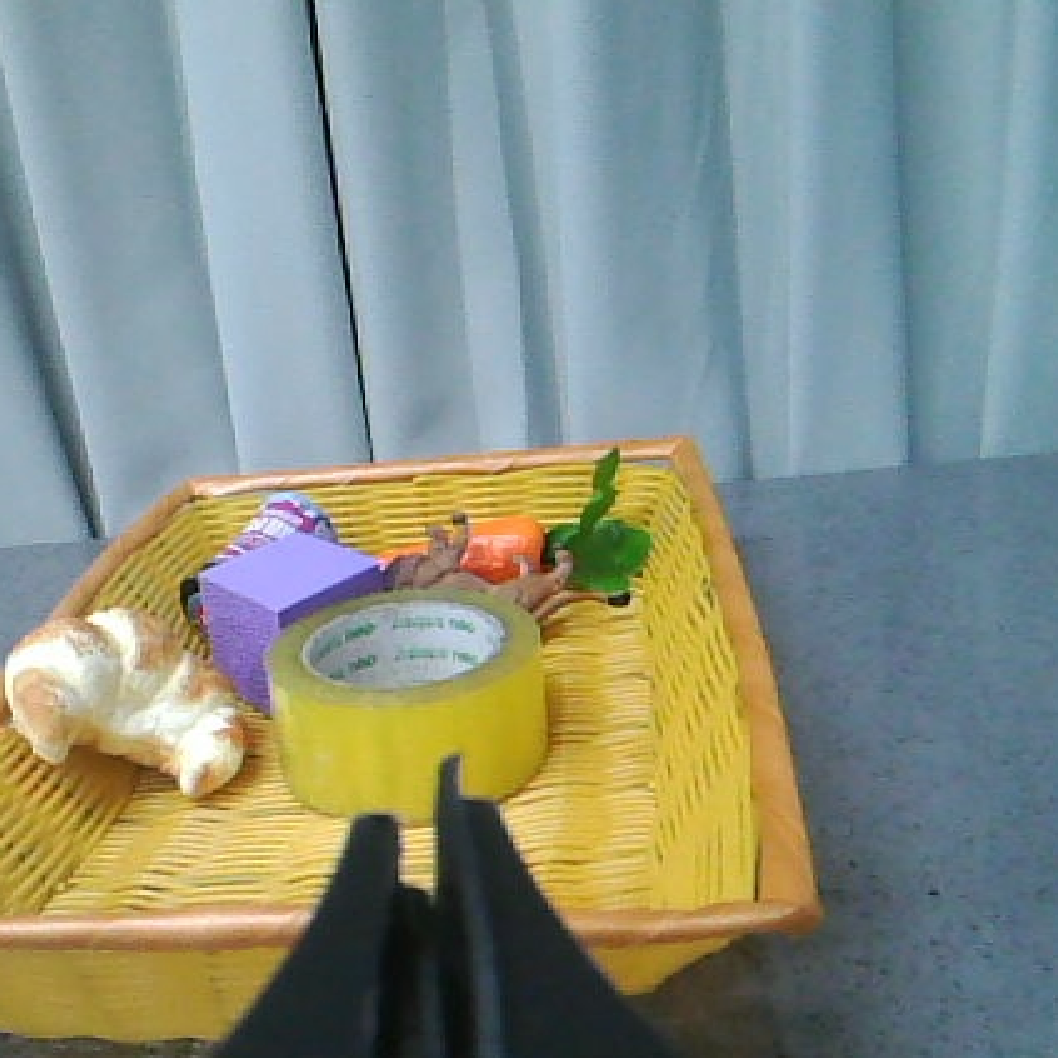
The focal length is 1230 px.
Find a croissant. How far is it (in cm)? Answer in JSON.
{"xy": [126, 699], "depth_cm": 48.7}
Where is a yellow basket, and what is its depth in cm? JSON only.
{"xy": [714, 646], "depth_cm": 44.3}
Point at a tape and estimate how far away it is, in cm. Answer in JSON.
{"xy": [408, 699], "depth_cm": 44.6}
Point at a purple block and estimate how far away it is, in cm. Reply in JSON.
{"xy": [283, 604], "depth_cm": 51.8}
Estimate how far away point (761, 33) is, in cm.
68.2
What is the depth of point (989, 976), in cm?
36.7
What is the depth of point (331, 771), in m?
0.458
